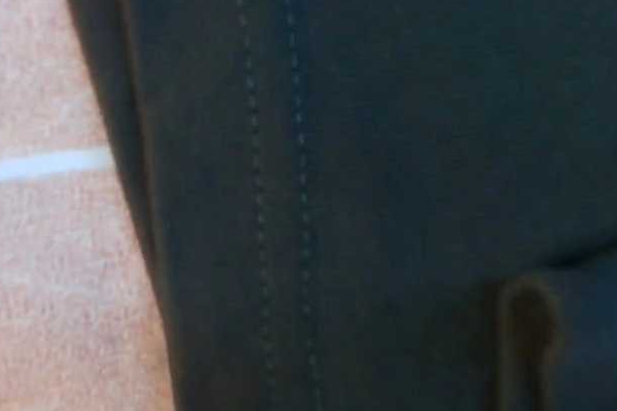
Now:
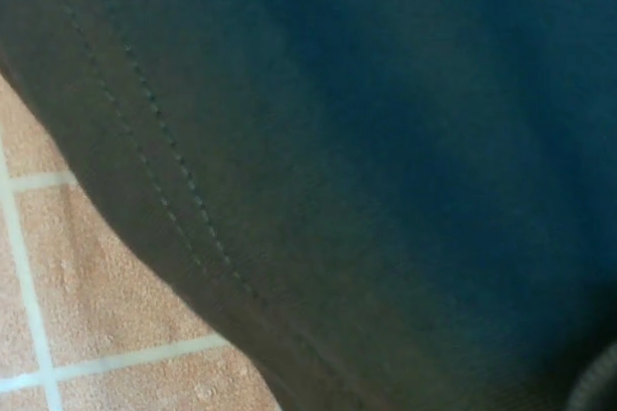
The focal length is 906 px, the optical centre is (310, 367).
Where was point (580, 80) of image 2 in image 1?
out of view
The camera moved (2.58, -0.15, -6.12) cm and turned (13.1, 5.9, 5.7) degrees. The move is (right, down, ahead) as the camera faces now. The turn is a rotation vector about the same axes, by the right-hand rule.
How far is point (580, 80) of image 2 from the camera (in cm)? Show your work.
In image 1: out of view, so can't triangulate
Depth by eye ≈ 17.8 cm
